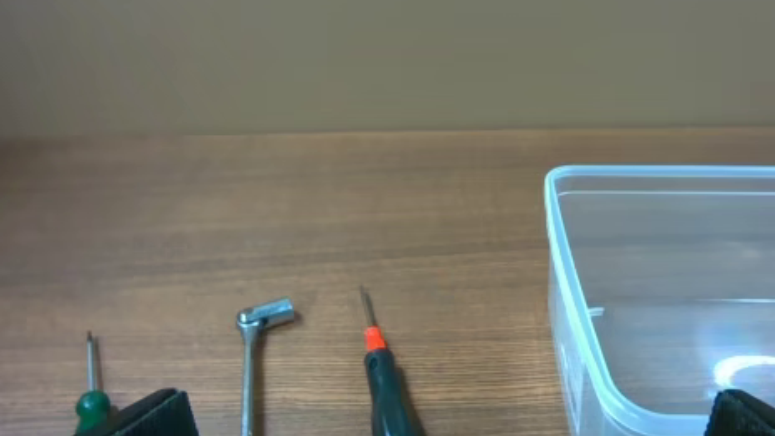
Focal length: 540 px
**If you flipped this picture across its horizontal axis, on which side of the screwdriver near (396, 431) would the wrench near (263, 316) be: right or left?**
Left.

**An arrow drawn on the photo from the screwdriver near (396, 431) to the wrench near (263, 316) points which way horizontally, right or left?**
Left.

